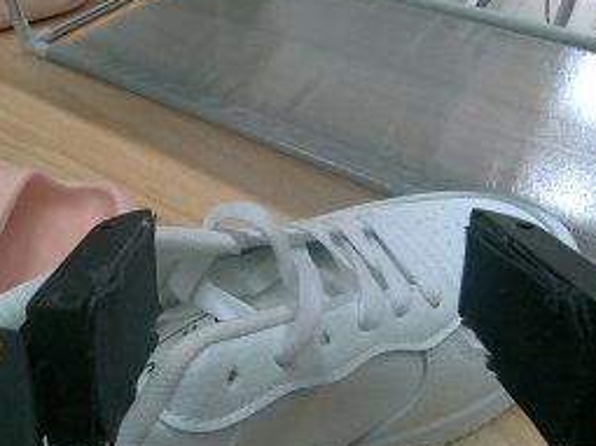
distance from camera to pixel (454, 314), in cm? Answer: ~17cm.
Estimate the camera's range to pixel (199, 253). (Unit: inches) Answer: ~6in.
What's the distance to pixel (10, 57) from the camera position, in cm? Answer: ~40cm.
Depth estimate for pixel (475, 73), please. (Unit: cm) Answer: ~40cm.
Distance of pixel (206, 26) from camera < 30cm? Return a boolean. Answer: False
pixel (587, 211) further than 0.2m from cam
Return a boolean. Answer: True
